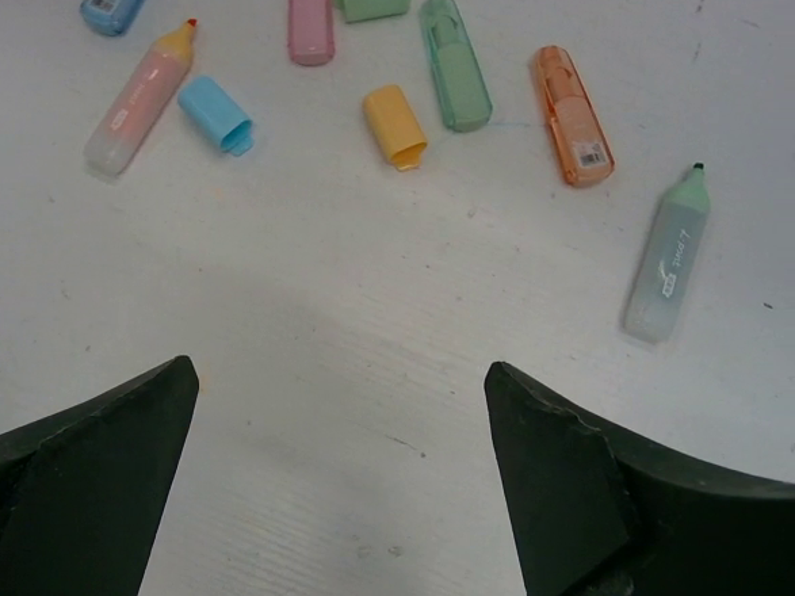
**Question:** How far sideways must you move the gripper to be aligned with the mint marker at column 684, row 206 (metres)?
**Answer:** Right: 0.176 metres.

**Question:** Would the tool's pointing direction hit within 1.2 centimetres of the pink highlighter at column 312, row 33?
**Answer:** Nope.

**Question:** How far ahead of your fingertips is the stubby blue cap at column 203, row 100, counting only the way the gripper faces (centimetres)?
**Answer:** Roughly 19.1 centimetres.

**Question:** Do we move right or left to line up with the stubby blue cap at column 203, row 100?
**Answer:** Left.

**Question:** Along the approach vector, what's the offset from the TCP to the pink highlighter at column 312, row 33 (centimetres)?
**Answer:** Roughly 23.3 centimetres.

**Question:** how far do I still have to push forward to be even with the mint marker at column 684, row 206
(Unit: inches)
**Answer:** Roughly 5.5 inches.

